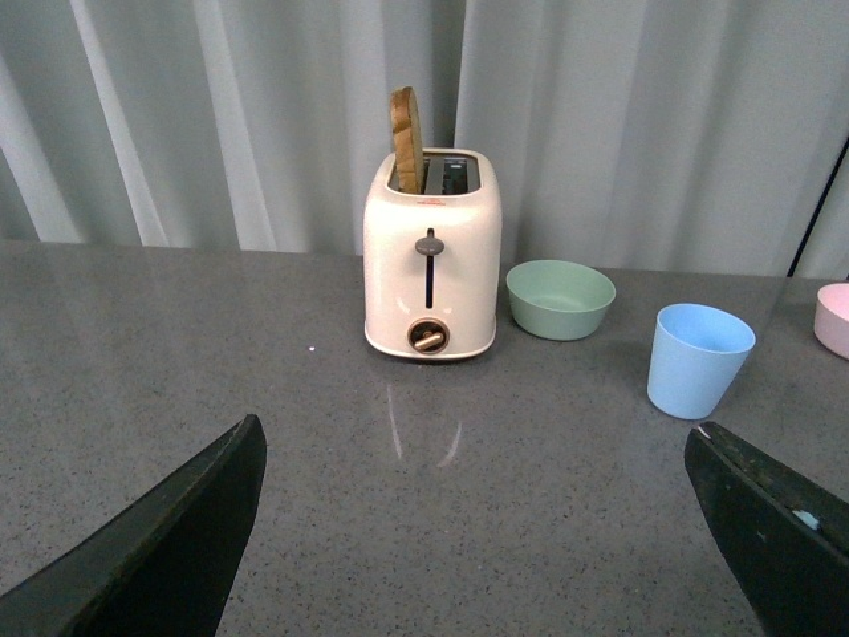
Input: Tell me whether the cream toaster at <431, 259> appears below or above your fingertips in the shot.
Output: Above
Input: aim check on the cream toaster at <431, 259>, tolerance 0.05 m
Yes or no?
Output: No
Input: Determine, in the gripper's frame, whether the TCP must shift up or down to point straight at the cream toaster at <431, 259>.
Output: Down
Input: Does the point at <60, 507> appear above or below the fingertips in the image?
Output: Below
